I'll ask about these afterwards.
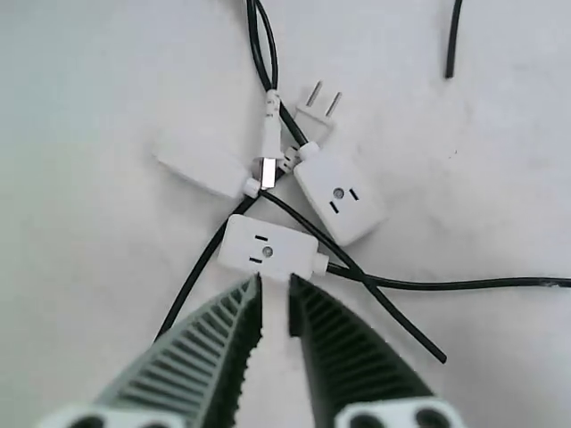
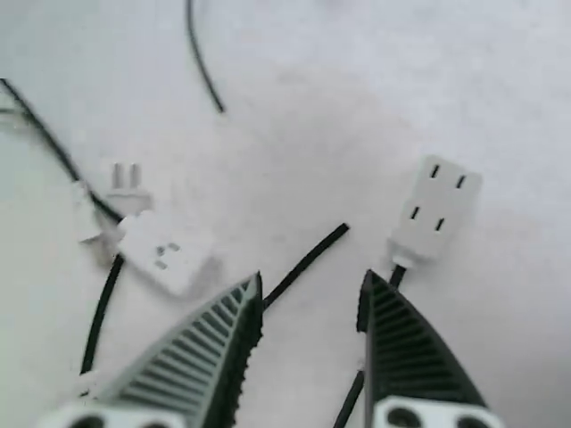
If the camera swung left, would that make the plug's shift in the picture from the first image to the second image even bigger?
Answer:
Yes
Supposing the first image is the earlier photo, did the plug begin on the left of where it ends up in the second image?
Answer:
Yes
